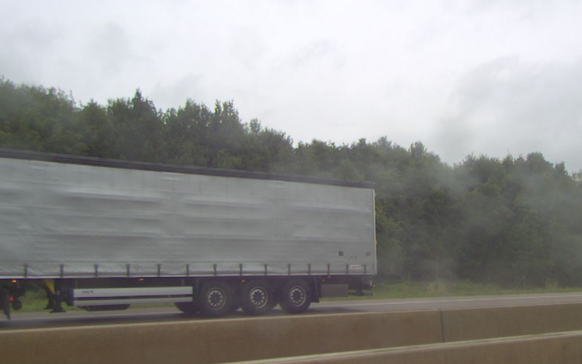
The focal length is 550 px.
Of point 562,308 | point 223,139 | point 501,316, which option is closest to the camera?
point 501,316

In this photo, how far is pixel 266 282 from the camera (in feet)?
52.6

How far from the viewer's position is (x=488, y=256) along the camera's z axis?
61196 millimetres

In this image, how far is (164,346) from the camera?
4892mm

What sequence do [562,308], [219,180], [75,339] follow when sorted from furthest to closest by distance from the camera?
1. [219,180]
2. [562,308]
3. [75,339]

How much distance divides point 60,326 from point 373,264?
46.8 feet

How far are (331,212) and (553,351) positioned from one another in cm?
1335

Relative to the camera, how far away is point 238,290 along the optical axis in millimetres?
15660

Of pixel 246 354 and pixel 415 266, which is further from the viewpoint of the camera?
pixel 415 266

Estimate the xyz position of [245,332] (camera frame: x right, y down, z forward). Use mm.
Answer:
(-445, 1420, 5327)

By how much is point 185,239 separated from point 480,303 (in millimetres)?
9848

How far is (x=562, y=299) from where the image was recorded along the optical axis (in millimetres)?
7693

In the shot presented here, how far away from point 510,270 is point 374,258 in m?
47.3

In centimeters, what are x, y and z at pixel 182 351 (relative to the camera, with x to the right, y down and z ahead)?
(-100, 149, 500)

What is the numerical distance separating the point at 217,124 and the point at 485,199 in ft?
104

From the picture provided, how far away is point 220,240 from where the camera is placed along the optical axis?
51.1 feet

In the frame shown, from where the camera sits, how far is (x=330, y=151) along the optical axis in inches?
2853

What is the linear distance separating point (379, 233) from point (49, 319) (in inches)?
575

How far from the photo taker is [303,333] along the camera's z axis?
563cm

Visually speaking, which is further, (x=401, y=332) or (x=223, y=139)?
(x=223, y=139)

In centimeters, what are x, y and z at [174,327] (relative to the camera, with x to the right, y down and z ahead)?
(-107, 128, 501)

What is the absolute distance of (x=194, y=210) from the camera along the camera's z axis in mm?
15368

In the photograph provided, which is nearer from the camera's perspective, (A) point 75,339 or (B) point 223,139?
(A) point 75,339
